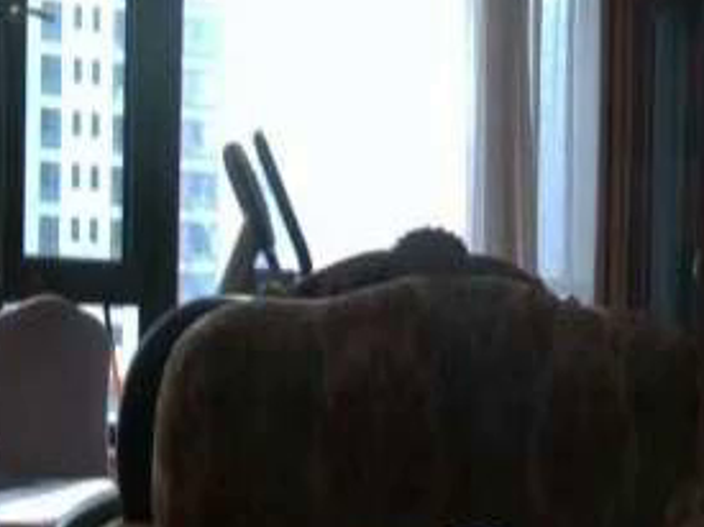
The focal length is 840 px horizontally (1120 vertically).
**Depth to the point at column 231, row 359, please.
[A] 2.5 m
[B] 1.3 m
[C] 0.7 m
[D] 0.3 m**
[B] 1.3 m

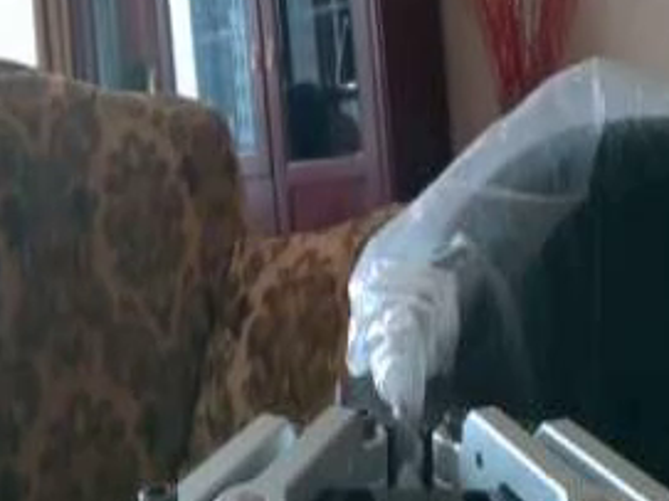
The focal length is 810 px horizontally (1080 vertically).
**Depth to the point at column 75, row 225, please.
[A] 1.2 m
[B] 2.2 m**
[A] 1.2 m

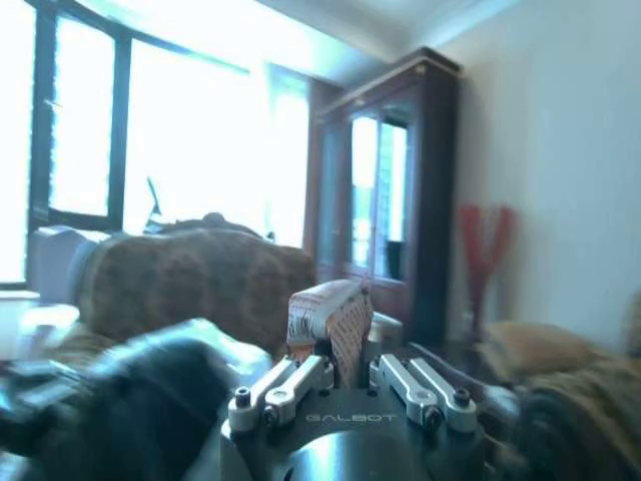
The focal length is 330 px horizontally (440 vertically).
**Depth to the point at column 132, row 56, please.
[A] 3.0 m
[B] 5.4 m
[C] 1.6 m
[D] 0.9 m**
[A] 3.0 m

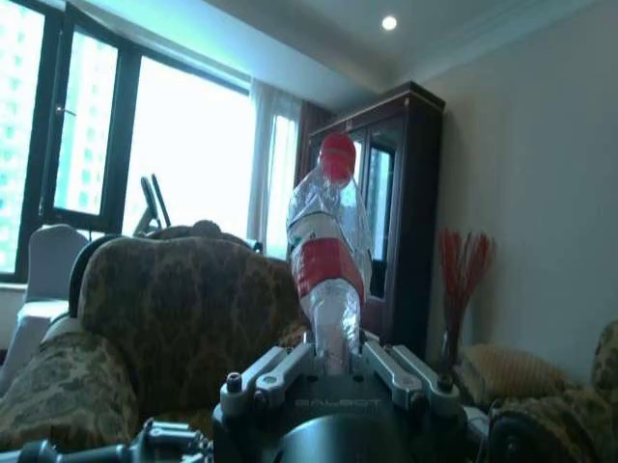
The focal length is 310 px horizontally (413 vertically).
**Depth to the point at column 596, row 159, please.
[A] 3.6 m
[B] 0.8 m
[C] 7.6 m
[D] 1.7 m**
[D] 1.7 m

